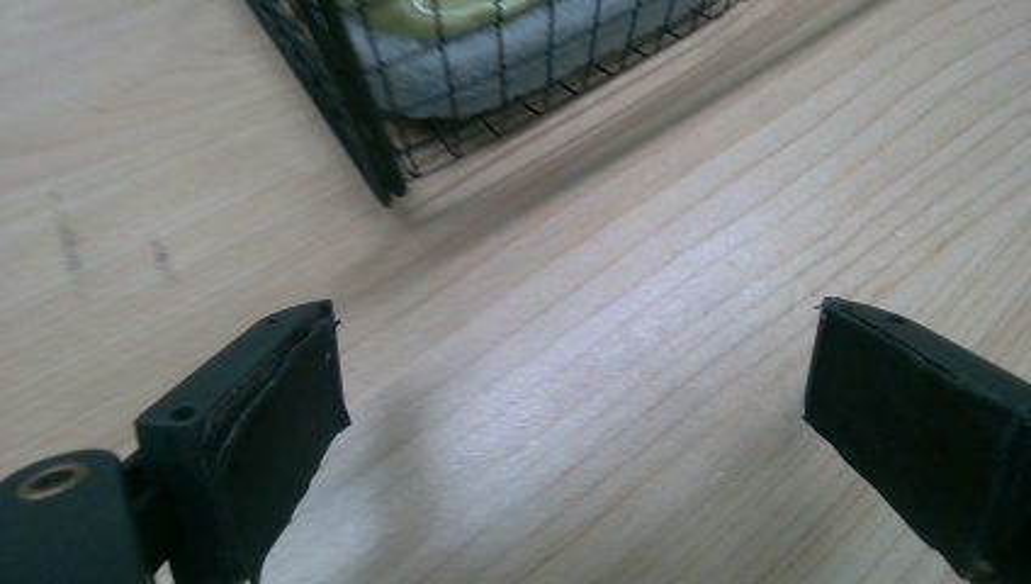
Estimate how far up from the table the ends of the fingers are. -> The tips are 1.6 cm up.
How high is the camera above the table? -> It's 12.3 cm up.
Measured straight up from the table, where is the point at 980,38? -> It's 0.0 cm up.
